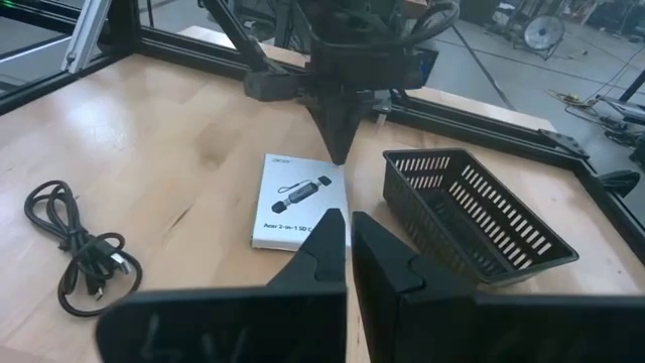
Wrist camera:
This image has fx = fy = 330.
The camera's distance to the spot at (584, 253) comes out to 362 mm.
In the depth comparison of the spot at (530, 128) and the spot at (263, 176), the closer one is the spot at (263, 176).
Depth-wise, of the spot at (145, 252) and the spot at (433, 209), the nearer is the spot at (145, 252).
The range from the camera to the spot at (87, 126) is 351 mm.
